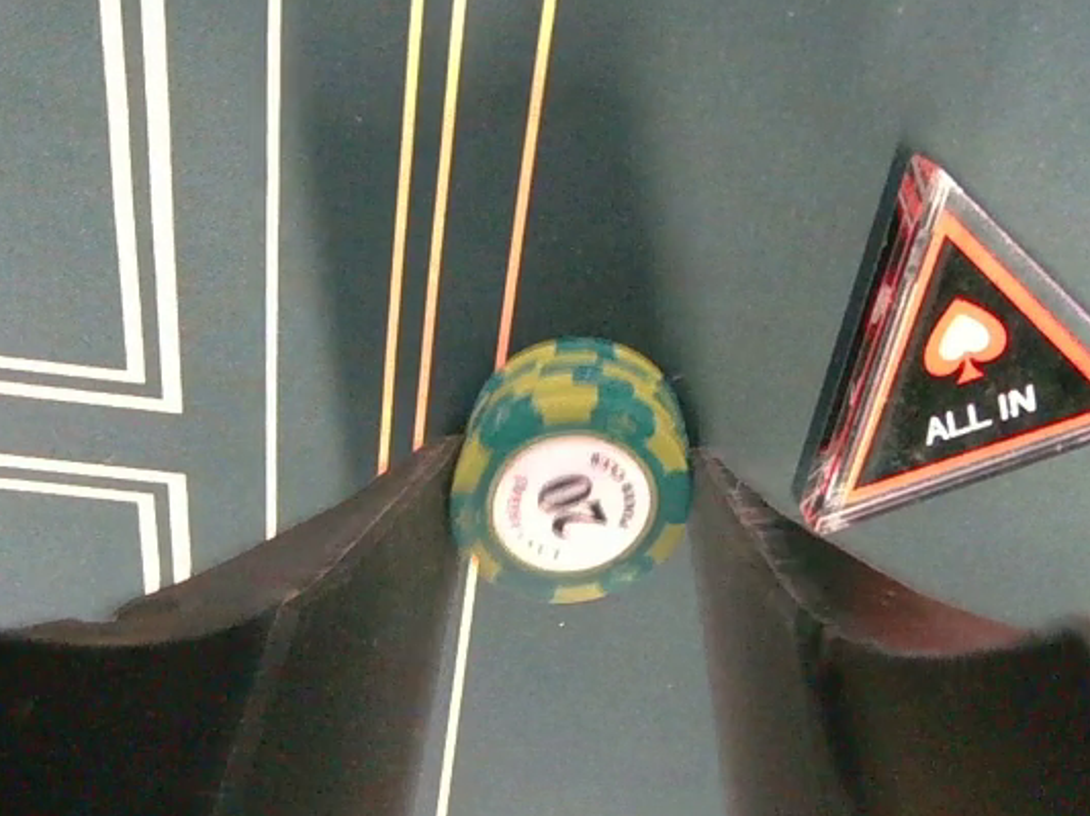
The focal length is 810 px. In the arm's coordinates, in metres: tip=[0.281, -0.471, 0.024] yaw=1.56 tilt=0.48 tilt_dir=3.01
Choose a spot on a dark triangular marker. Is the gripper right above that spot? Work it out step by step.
Dark triangular marker: pixel (968, 375)
Going straight down, the gripper lands at: (572, 461)
Error right in the picture ≈ 0.071 m
Error up in the picture ≈ 0.018 m
Picture right, in the arm's axes = (cos(yaw), sin(yaw)) = (cos(1.56), sin(1.56)) = (0.011, 1.000)
Picture up, in the arm's axes = (-sin(yaw), cos(yaw)) = (-1.000, 0.011)
Move = error right × picture right + error up × picture up = 0.071 × (0.011, 1.000) + 0.018 × (-1.000, 0.011) = (-0.017, 0.071) m
Goal = tip + move = (0.281, -0.471) + (-0.017, 0.071) = (0.264, -0.400) m
Distance to move = √((-0.017)² + 0.071²) = 0.073 m
Lined up (within 0.02 m)? 0.073 ≥ 0.02, so no
